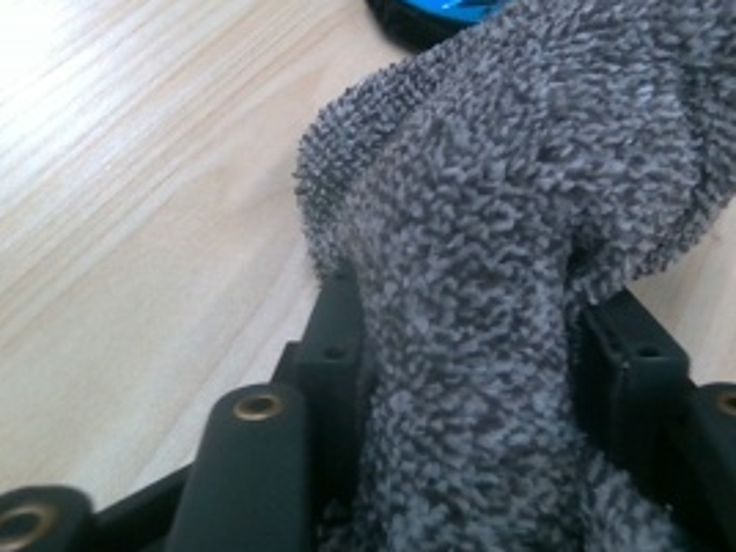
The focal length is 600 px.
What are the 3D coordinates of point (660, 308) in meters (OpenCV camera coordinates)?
(0.065, 0.007, 0.129)

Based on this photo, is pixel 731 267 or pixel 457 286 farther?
pixel 731 267

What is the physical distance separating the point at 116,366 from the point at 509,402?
85mm

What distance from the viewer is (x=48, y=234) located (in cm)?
13.9

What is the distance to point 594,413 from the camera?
0.078 metres

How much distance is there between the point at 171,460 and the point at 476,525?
67mm

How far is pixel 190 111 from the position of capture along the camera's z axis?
0.517 feet

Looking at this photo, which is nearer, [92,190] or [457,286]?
[457,286]

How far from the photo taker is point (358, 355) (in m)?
0.079

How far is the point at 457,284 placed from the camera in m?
0.077

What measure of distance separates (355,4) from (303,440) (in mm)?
150

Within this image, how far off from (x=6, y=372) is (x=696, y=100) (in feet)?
0.438

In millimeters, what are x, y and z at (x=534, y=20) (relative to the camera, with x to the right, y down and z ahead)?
(25, -39, 88)

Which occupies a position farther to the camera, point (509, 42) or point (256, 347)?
point (256, 347)

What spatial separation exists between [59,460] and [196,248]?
1.97 inches

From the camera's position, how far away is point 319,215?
0.116 metres

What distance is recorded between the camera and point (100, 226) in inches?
5.53

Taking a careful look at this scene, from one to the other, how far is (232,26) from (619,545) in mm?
163

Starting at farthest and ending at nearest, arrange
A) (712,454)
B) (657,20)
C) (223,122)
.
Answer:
(223,122)
(657,20)
(712,454)

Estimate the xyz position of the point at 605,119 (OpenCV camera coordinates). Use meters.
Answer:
(0.032, -0.021, 0.079)

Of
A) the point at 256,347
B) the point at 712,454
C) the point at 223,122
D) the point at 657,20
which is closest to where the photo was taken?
the point at 712,454

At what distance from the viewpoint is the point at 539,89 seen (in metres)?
0.081

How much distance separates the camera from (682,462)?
67 mm
